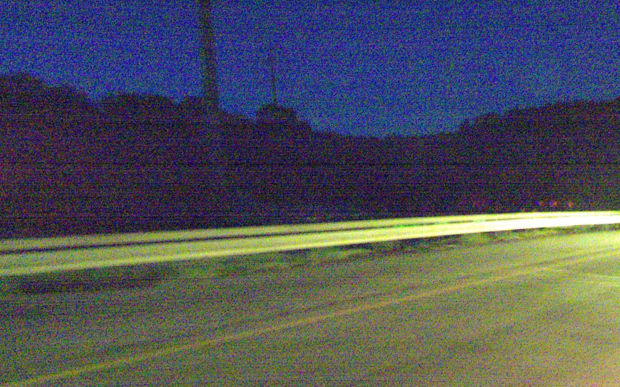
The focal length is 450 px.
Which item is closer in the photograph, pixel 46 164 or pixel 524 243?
pixel 524 243

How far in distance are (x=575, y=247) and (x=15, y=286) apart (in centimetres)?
1338

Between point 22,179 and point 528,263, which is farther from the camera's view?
point 22,179

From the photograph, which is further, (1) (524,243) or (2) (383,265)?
(1) (524,243)

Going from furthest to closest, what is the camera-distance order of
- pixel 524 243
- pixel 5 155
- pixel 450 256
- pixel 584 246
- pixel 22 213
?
pixel 5 155 > pixel 22 213 > pixel 524 243 > pixel 584 246 > pixel 450 256

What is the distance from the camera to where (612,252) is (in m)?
11.3

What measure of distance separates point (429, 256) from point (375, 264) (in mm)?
1992

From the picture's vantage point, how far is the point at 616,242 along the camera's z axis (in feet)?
45.0

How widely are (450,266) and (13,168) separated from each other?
87.9 meters

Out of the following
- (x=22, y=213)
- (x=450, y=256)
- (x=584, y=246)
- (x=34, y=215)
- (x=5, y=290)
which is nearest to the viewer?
(x=5, y=290)

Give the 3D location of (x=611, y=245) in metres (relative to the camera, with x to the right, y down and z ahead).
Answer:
(9.05, 1.50, 12.89)

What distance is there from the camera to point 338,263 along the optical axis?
10.3m

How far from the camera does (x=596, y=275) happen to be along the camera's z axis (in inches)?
320

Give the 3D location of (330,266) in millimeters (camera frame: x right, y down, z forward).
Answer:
(473, 1521, 9827)

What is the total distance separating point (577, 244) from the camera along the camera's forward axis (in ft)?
43.2

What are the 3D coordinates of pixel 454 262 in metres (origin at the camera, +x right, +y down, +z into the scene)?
(3.26, 1.50, 9.97)

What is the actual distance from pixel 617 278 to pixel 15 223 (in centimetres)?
4333

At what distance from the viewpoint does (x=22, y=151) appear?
78420mm

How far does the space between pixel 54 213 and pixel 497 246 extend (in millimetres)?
42568

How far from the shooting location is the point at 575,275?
26.6 feet

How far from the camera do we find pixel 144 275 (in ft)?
34.6

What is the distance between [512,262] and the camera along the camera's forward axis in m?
9.97

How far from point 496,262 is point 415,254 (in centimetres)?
210
